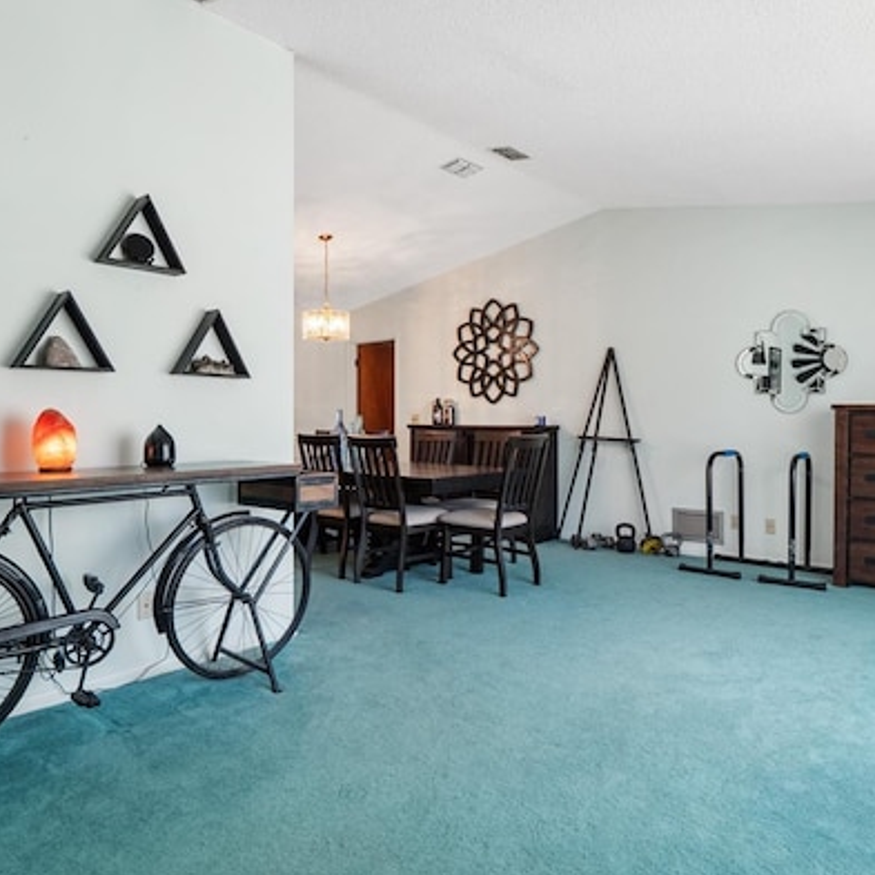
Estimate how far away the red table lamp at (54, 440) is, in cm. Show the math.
Opposite edges: (53, 408), (53, 473)
True size ≈ 22.2 cm
Size in the image = 473 - 408 = 65 px
Focal length ≈ 740 px
Depth = focal length × true size / size in the image = 740 × 22.2 / 65 = 252.7 cm
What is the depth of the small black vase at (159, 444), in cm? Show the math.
Opposite edges: (159, 424), (159, 468)
True size ≈ 16.8 cm
Size in the image = 468 - 424 = 44 px
Depth = focal length × true size / size in the image = 740 × 16.8 / 44 = 282.5 cm
